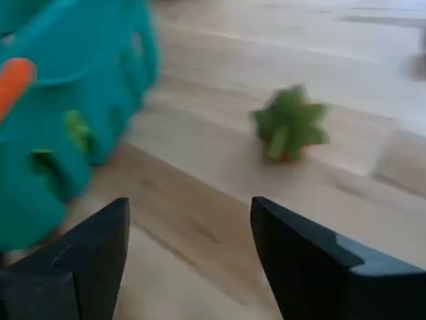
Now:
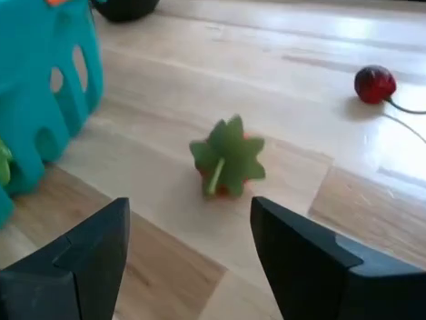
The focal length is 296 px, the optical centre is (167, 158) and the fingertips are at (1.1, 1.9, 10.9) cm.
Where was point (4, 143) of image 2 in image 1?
[84, 120]
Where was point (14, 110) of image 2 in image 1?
[90, 91]
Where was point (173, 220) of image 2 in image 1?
[234, 184]
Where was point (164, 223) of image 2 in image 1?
[226, 187]
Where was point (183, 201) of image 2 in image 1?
[243, 167]
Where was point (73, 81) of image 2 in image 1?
[132, 59]
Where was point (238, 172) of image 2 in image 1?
[297, 138]
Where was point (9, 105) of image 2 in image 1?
[86, 86]
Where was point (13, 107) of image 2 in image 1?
[89, 88]
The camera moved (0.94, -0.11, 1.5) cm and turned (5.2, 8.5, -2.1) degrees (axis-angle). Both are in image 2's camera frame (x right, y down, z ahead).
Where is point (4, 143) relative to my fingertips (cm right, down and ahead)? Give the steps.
Match in image 1: (84, 120)
Lens distortion: small
Without the rotation = (84, 120) rotated by (-5.2, -8.5, 2.1) degrees = (36, 142)
Parallax in x = 36 − 4 = 32 px
Pixels from centre = 36 − 167 = -131 px
Depth = (focal length × move right − pixels from centre × move ahead) / parallax = (296 × 0.94 − (-131) × 1.5) / 32 = (278.24 − (-196.5)) / 32 = 474.74 / 32 = 14.8 cm
Right of the camera = (x − centre x) × depth / focal length = (4 − 167) × 14.8 / 296 = -8.2 cm
Down from the camera = (y − centre y) × depth / focal length = (143 − 158) × 14.8 / 296 = -0.8 cm
Offset = (right, down, depth) − fingertips = (-8.2, -0.8, 14.8) − (1.1, 1.9, 10.9) = (-9.3, -2.7, 3.9) cm
If I closed now, would that point be between the fingertips? no
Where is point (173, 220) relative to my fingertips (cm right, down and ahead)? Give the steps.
Match in image 1: (234, 184)
Lens distortion: small
Without the rotation = (234, 184) rotated by (-5.2, -8.5, 2.1) degrees = (188, 212)
Parallax in x = 188 − 173 = 15 px
Pixels from centre = 188 − 167 = 21 px
Depth = (focal length × move right − pixels from centre × move ahead) / parallax = (296 × 0.94 − 21 × 1.5) / 15 = (278.24 − 31.5) / 15 = 246.74 / 15 = 16.4 cm
Right of the camera = (x − centre x) × depth / focal length = (173 − 167) × 16.4 / 296 = 0.3 cm
Down from the camera = (y − centre y) × depth / focal length = (220 − 158) × 16.4 / 296 = 3.4 cm
Offset = (right, down, depth) − fingertips = (0.3, 3.4, 16.4) − (1.1, 1.9, 10.9) = (-0.8, 1.5, 5.5) cm
If I closed now, would that point be between the fingertips? no
